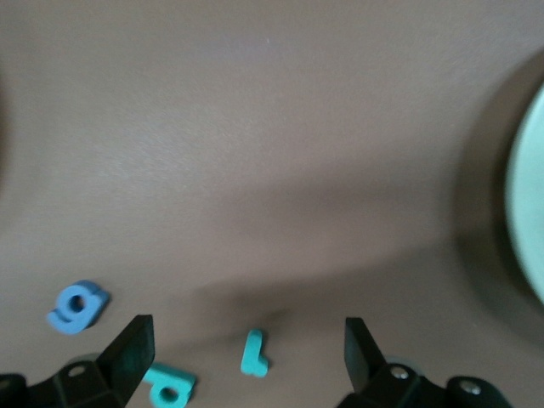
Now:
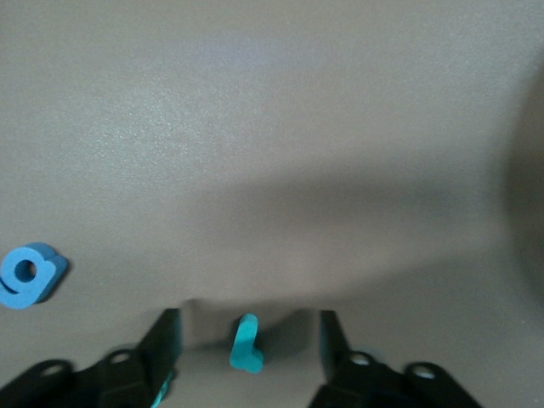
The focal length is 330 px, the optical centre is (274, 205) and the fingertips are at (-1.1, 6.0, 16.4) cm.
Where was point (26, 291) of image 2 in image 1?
[77, 320]
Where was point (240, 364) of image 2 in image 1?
[250, 369]
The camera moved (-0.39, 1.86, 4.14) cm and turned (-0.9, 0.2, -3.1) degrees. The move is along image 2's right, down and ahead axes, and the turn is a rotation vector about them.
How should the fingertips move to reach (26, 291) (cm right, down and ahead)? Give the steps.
Match in image 1: (77, 320)
Lens distortion: small
With the camera's turn undone = (77, 320) rotated by (0.9, -0.2, 3.1) degrees = (71, 304)
Disparity in x = 71 − 26 = 45 px
Pixels from centre = 71 − 274 = -203 px
Depth = (focal length × move right − pixels from centre × move ahead) ÷ disparity = (330 × (-0.39) − (-203) × 4.14) ÷ 45 = (-128.7 − (-840.42)) ÷ 45 = 711.72 ÷ 45 = 15.8 cm
Right of the camera ≈ -12.0 cm
Down from the camera ≈ 4.2 cm
Offset = (right, down, depth) − fingertips = (-12.0, 4.2, 15.8) − (-1.1, 6.0, 16.4) = (-10.9, -1.8, -0.6) cm
If I closed now, would that point be between the fingertips? no
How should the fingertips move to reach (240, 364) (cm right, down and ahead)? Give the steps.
Match in image 1: (250, 369)
Lens distortion: small
With the camera's turn undone = (250, 369) rotated by (0.9, -0.2, 3.1) degrees = (240, 361)
Disparity in y = 361 − 364 = -3 px, too small to triangulate
Depth by eye ≈ 15.8 cm
Right of the camera = (x − centre x) × depth ÷ focal length = (240 − 274) × 15.8 ÷ 330 = -1.6 cm
Down from the camera = (y − centre y) × depth ÷ focal length = (364 − 205) × 15.8 ÷ 330 = 7.6 cm
Offset = (right, down, depth) − fingertips = (-1.6, 7.6, 15.8) − (-1.1, 6.0, 16.4) = (-0.5, 1.6, -0.6) cm
If I closed now, would that point be between the fingertips? maybe
